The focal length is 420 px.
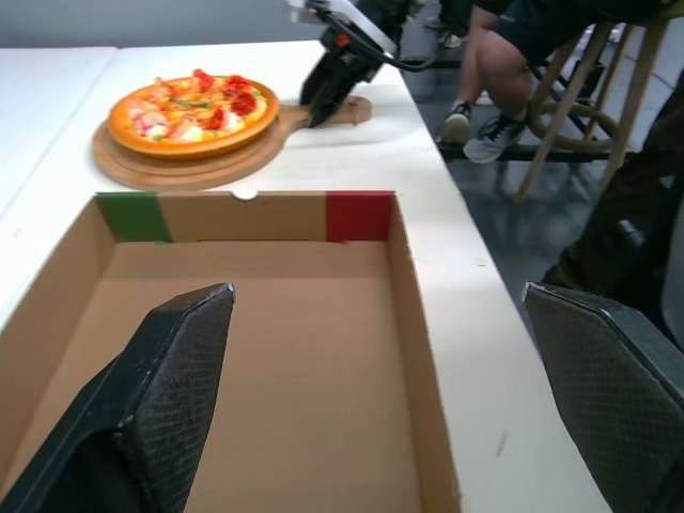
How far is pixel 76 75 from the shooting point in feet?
1.748

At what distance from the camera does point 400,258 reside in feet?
0.926

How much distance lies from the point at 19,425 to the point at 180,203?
16.1 centimetres

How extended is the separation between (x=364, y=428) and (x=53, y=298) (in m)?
0.200

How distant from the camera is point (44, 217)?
343mm

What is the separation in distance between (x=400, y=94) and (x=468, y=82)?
1028mm

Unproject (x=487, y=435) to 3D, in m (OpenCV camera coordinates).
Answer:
(0.078, 0.096, 0.224)

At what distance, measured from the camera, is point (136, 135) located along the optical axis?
38.1 centimetres

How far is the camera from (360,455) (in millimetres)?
213

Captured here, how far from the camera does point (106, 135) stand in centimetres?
41.7

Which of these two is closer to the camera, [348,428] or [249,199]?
[348,428]

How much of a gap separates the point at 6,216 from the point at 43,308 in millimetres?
157

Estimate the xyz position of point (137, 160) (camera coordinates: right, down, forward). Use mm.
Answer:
(-191, -89, 386)

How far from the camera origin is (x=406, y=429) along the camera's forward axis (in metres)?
0.223

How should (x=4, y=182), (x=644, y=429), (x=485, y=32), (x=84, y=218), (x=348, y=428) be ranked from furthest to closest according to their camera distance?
1. (x=485, y=32)
2. (x=4, y=182)
3. (x=84, y=218)
4. (x=348, y=428)
5. (x=644, y=429)

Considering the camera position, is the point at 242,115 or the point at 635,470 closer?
the point at 635,470

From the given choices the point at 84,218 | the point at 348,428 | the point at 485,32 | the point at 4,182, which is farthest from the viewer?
the point at 485,32

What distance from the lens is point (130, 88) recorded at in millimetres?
508

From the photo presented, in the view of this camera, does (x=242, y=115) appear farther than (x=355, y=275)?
Yes

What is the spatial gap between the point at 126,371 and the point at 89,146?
435 millimetres

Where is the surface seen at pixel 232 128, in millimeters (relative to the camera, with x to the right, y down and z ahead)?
(-103, -119, 389)

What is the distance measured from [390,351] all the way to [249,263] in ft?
0.405

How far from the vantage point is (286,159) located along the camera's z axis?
0.406 metres
